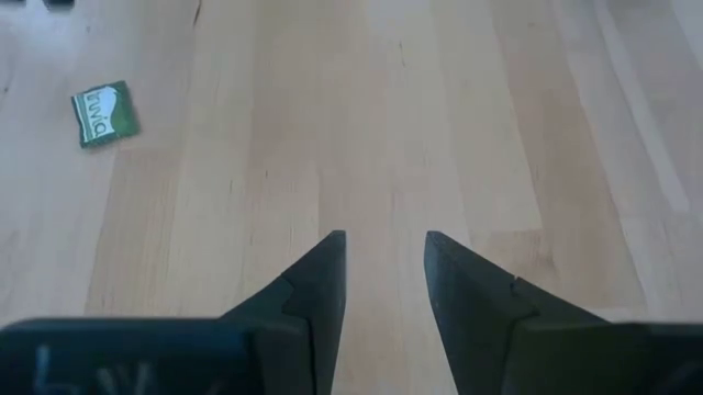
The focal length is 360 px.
The camera is separated from the spot at pixel 645,113 by 24.6 centimetres.
Looking through the camera, the spot at pixel 401,309 is about 20.3 centimetres away.
The distance between the camera and the spot at pixel 202,189 comes out to 23.4 centimetres.
In camera coordinates, the spot at pixel 227,191 has a depth of 23.3 centimetres.
The distance between the camera and the spot at pixel 166,101 comes out to 26.1 centimetres.
The camera sees the spot at pixel 55,329 at a depth of 3.6 centimetres.
Measured from the camera, the spot at pixel 358,284 is 20.9 centimetres away.
distance from the spot at pixel 358,284 to the spot at pixel 401,309 is roughly 2.8 centimetres
